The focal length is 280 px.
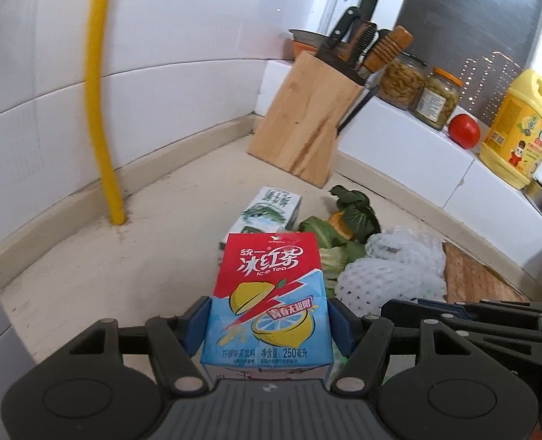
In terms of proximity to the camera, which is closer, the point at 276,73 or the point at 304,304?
the point at 304,304

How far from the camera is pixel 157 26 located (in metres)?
0.240

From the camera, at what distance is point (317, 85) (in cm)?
37.8

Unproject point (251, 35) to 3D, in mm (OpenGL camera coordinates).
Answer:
(-33, 322, -398)

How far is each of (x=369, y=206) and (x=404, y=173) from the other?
0.188 m

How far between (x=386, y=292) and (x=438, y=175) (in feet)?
1.254

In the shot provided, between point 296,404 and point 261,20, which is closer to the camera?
point 296,404

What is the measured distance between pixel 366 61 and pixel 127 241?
39.0cm

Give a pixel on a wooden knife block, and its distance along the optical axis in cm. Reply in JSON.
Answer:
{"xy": [304, 119], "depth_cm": 41.7}

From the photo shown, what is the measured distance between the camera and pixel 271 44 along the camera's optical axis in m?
0.465

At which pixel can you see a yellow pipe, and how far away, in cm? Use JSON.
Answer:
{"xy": [95, 111], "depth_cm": 22.1}

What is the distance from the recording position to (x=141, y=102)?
293mm

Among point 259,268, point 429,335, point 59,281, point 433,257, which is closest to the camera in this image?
point 429,335

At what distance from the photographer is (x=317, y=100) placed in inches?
15.36

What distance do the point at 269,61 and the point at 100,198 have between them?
0.415 metres

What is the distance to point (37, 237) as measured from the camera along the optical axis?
217 mm

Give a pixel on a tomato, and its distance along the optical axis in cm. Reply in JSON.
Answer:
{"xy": [464, 130], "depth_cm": 39.9}

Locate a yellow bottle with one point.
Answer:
[518,127]

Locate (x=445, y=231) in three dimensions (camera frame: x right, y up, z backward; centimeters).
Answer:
(35.1, -1.8, -47.3)

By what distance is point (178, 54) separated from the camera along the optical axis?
0.297m

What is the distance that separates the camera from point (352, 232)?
0.339 m
